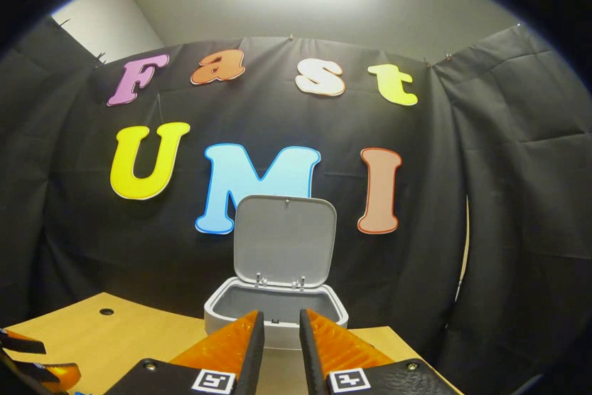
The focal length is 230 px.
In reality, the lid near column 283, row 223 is 19.0 centimetres wide.
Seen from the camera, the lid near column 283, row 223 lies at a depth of 41.8 centimetres.
